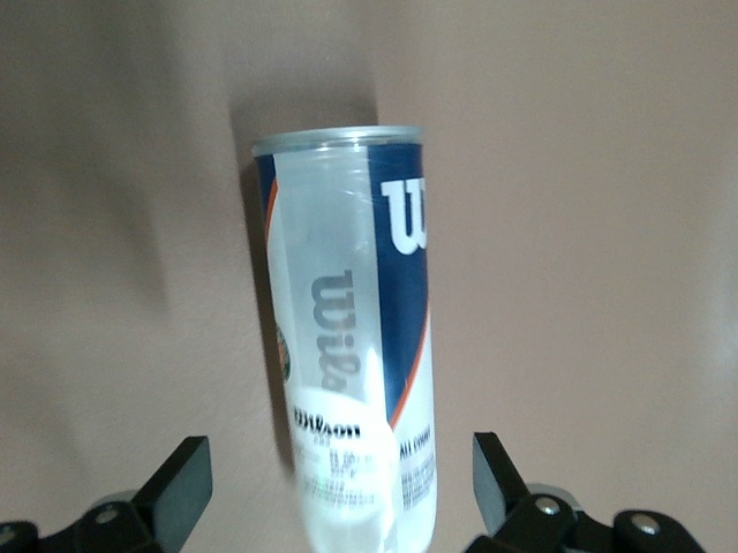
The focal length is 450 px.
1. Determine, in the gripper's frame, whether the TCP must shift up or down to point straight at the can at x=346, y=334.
up
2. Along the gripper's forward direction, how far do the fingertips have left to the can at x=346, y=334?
11mm
